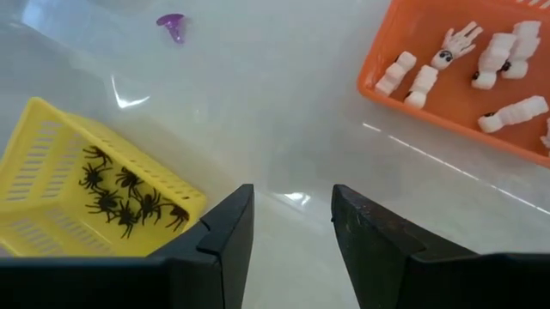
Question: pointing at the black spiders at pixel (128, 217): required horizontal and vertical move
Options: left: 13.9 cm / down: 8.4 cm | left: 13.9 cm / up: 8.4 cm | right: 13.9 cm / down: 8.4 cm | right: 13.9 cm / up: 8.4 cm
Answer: left: 13.9 cm / down: 8.4 cm

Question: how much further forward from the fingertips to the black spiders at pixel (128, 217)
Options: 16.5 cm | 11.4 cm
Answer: 11.4 cm

